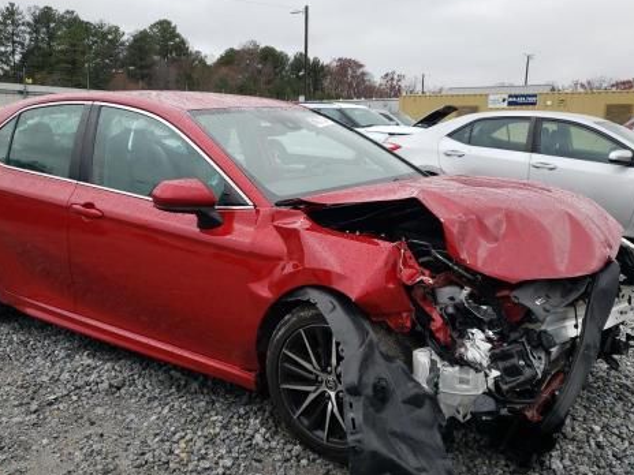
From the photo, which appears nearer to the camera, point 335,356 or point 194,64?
point 335,356

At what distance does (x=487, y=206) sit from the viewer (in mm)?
2987

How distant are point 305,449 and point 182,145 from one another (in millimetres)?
1655

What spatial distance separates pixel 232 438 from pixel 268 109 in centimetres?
202

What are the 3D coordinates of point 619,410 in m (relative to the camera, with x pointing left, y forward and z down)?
(-1.57, 3.53, 0.90)

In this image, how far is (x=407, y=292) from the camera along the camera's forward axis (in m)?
2.72

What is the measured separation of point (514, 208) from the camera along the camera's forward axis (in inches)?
118

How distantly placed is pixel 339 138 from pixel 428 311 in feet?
6.00

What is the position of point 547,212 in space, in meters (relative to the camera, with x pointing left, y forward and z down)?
(-1.04, 3.08, -0.11)

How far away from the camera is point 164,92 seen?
4.02 meters

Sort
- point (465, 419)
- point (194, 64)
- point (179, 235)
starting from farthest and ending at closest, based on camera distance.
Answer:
point (194, 64), point (179, 235), point (465, 419)

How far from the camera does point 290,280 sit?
297cm

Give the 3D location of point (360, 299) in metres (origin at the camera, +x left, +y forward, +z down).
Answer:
(-0.18, 2.74, 0.26)

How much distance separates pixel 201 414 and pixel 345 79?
70841mm

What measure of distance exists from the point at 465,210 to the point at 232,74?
60200 millimetres

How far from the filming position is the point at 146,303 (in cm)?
347

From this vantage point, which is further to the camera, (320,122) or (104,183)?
(320,122)

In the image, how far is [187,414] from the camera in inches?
132

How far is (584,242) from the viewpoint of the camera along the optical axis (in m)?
3.00

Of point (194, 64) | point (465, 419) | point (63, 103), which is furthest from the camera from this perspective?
point (194, 64)

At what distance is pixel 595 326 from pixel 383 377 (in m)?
0.98

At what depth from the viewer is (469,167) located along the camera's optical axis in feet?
27.3

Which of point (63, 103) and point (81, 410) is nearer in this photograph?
point (81, 410)
